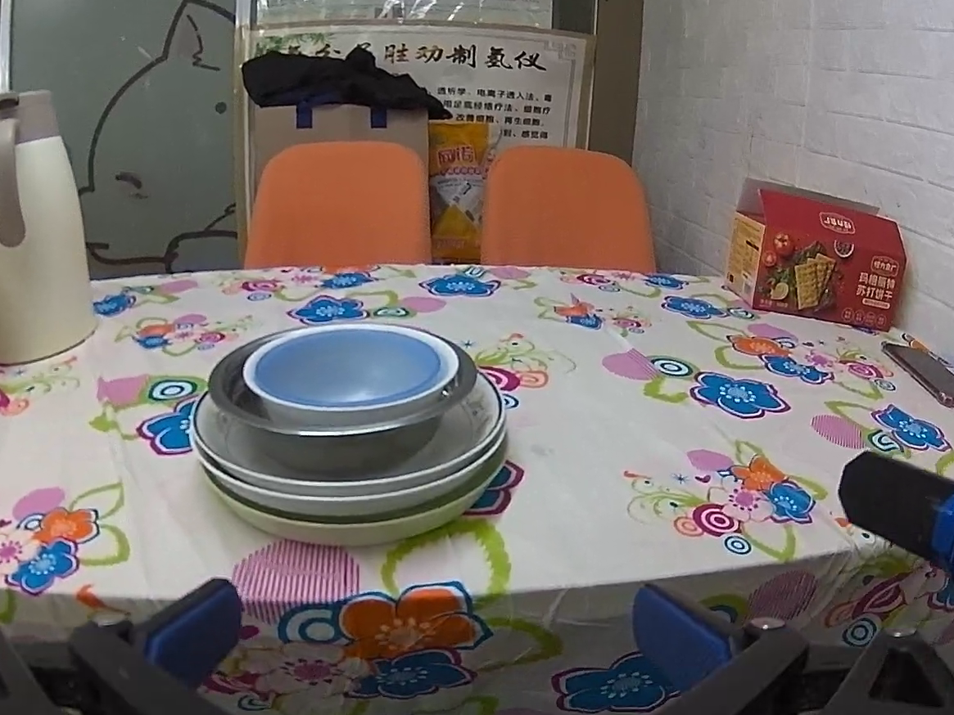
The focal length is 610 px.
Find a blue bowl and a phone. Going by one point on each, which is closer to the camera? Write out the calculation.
Blue bowl: pixel (354, 371), depth ≈ 36.4 cm
Phone: pixel (933, 375), depth ≈ 51.4 cm
Comparison: 36.4 < 51.4
Closer to the camera: blue bowl
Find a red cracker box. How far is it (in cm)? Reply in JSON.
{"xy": [805, 254], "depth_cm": 63.9}
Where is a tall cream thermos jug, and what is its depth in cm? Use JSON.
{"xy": [18, 191], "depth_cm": 37.8}
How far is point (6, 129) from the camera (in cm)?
35.3
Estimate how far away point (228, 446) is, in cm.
29.4
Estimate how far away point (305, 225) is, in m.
1.101
